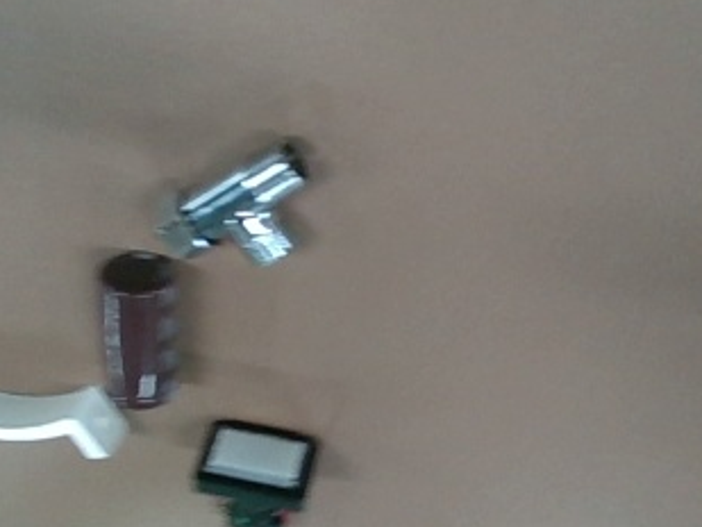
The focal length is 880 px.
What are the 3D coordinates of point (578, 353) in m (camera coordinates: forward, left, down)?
(0.350, -0.091, 0.036)

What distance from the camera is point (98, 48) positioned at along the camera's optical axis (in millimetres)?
317

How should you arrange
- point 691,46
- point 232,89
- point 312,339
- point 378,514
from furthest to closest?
point 378,514, point 312,339, point 232,89, point 691,46

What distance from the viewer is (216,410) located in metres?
0.40

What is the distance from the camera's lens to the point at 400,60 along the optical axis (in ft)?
0.99

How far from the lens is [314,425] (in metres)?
0.39

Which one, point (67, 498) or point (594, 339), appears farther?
point (67, 498)

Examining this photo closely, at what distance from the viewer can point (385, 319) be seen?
1.172 feet

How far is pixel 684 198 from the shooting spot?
0.31 meters

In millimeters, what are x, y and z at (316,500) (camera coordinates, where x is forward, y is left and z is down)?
(419, 16, 114)

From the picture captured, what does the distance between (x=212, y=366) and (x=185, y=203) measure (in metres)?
0.09

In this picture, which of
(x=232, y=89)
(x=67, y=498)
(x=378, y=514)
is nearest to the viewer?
(x=232, y=89)

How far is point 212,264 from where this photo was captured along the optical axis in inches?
14.05

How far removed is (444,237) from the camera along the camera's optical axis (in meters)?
0.33

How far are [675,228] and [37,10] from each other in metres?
0.24

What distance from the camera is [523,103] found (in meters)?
0.30

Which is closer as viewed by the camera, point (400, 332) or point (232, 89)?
point (232, 89)

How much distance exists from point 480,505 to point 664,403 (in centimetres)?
10.0

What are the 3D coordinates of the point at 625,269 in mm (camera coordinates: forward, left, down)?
(328, -103, 2)

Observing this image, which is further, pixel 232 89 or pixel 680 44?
pixel 232 89

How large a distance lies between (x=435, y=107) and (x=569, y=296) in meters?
0.09

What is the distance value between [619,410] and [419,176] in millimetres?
133

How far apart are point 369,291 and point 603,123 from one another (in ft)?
0.36
